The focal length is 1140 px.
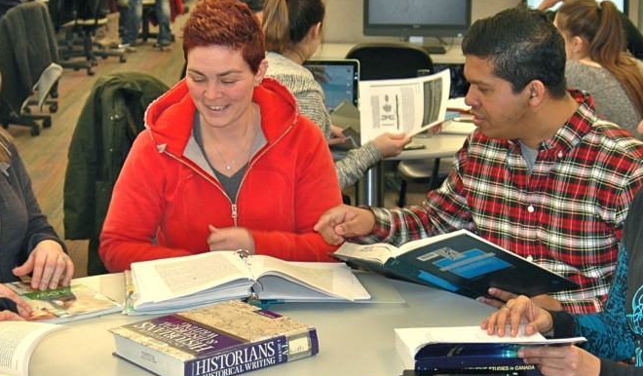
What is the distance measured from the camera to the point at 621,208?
212 cm

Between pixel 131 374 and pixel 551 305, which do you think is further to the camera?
pixel 551 305

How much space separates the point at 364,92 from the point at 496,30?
4.18 feet

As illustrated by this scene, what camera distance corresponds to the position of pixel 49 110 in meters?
7.74

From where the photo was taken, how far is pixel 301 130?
2.43m

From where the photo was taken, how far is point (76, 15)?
9.31 m

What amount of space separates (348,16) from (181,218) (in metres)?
3.56

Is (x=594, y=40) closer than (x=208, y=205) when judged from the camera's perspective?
No

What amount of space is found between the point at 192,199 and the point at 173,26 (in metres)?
11.2

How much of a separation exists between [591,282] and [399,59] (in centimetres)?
273

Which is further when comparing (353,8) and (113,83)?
(353,8)

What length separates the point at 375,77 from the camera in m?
4.82

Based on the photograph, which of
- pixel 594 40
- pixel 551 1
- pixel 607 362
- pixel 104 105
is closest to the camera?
pixel 607 362

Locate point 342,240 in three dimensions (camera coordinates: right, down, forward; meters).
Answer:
(0.04, 0.11, 2.30)

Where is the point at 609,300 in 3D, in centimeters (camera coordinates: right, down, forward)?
(48, 19, 192)

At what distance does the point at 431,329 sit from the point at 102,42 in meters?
9.74

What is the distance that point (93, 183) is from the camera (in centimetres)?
317

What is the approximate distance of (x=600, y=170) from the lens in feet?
7.03

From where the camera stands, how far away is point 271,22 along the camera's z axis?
11.8 ft

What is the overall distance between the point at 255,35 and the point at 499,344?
984 mm

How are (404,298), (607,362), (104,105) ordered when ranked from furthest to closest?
(104,105) → (404,298) → (607,362)

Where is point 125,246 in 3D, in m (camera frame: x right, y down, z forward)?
(-0.40, 0.12, 2.31)

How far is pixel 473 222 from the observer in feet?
7.59
